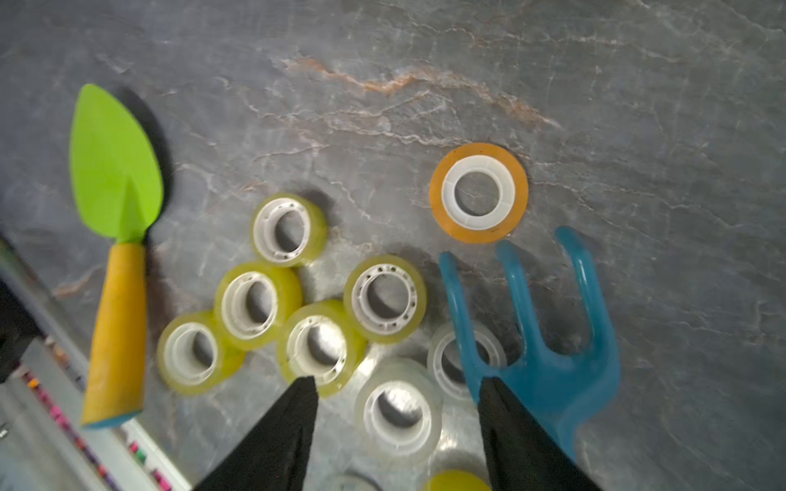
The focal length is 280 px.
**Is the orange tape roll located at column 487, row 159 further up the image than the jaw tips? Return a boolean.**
True

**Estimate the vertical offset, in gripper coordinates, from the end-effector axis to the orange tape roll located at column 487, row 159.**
5.6 cm up

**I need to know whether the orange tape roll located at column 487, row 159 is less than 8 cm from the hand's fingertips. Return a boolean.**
False

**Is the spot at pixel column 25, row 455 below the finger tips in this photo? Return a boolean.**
True

